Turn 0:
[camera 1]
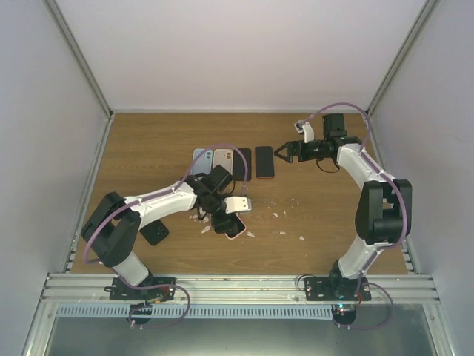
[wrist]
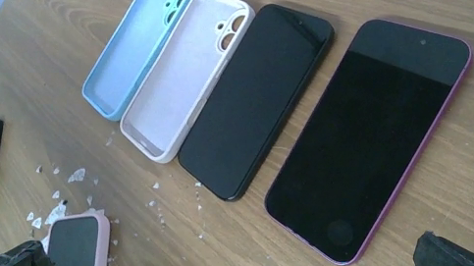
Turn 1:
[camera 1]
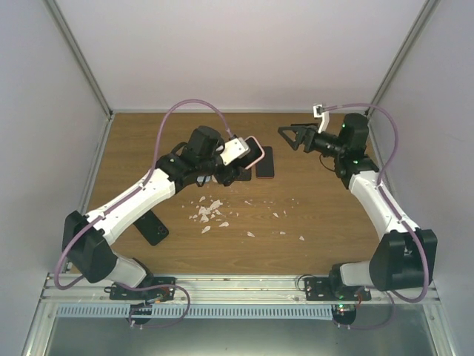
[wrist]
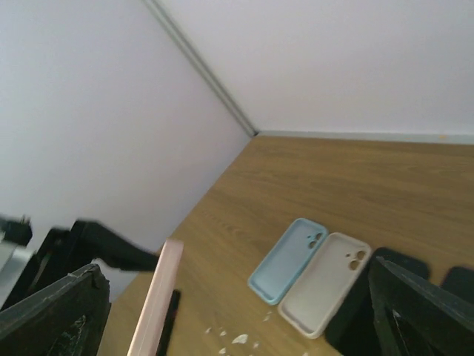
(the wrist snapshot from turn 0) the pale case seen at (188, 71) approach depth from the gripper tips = 25.4 centimetres
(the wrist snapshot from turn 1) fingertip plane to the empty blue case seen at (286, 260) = 30.8 centimetres
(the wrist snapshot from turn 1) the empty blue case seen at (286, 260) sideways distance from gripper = Right by 8.2 centimetres
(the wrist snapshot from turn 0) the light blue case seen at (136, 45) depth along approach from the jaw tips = 31.6 centimetres
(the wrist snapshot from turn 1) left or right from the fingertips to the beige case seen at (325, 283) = Right
